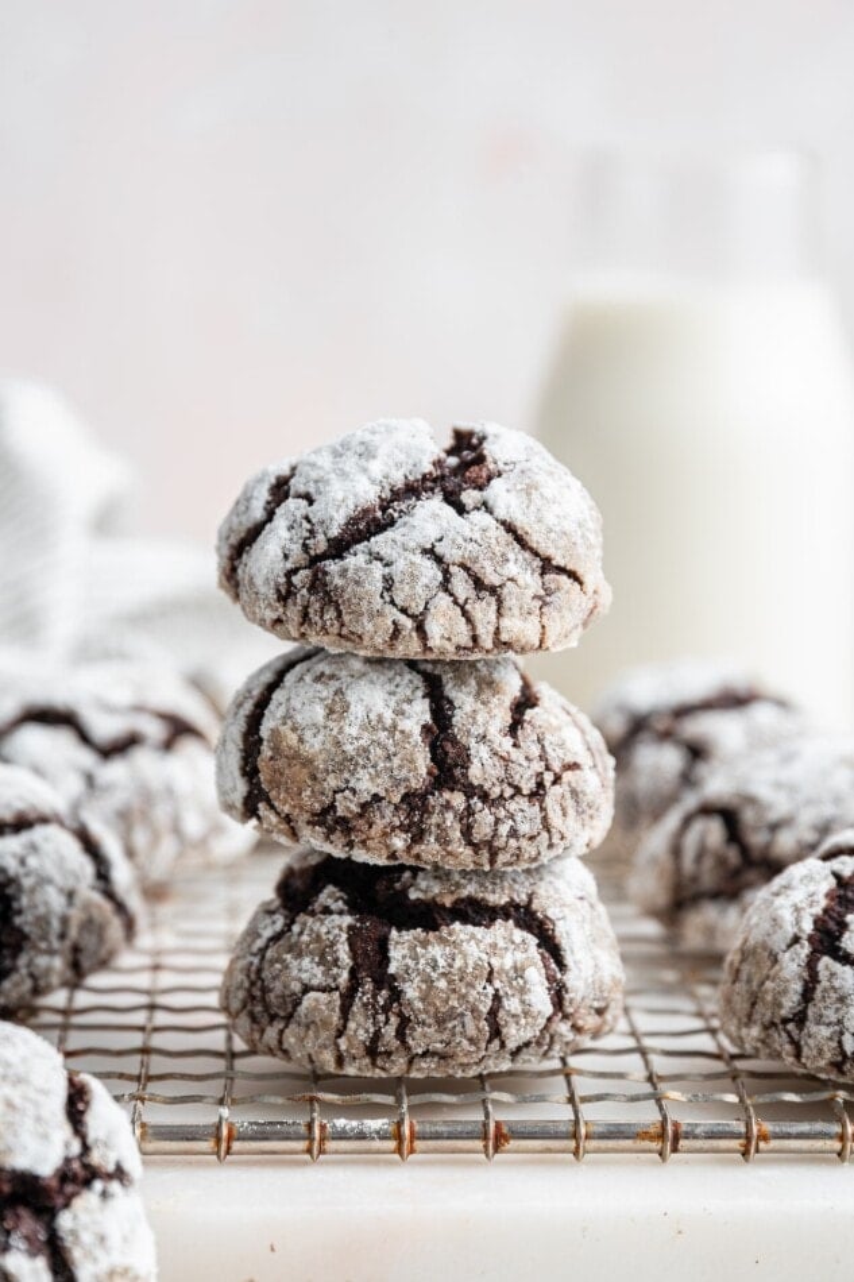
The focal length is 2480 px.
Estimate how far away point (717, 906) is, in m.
0.39
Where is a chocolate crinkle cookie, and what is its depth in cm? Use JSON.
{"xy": [424, 968], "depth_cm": 32.5}
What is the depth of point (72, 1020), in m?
0.36
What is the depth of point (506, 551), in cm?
31.6
